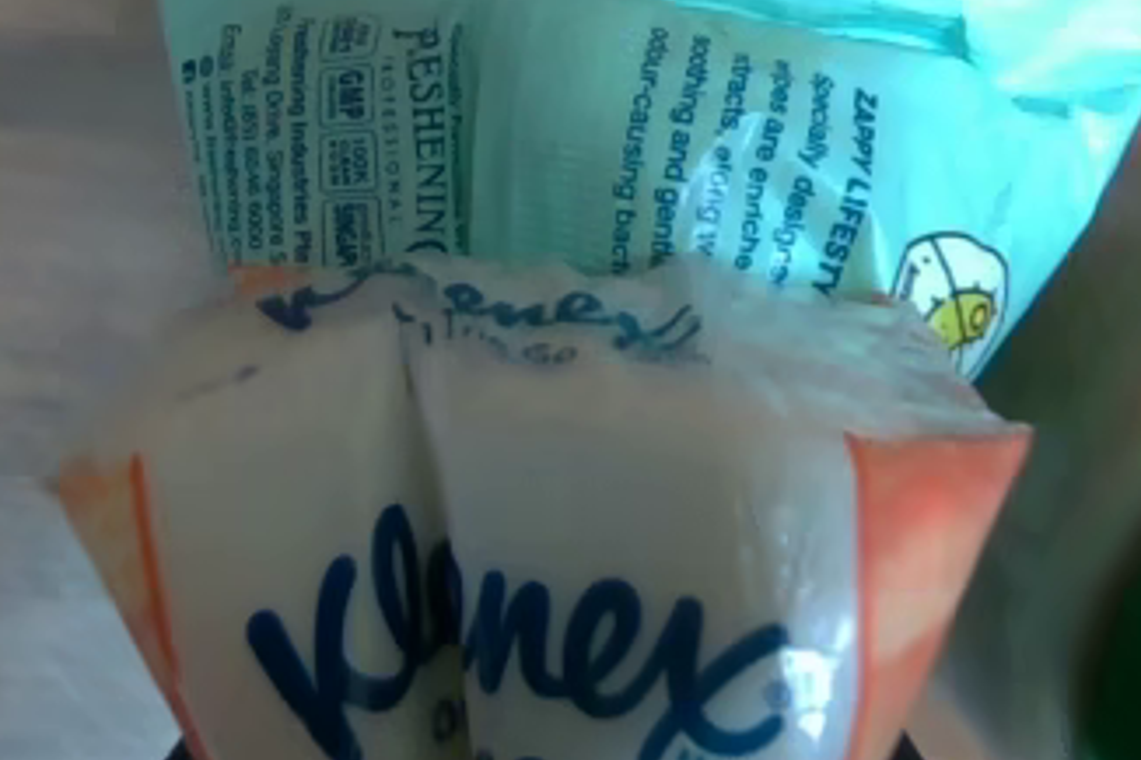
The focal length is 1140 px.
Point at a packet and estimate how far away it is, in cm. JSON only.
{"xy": [512, 75], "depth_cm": 9.1}
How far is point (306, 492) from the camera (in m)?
0.061
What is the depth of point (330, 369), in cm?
6.5
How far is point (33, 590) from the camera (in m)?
0.140
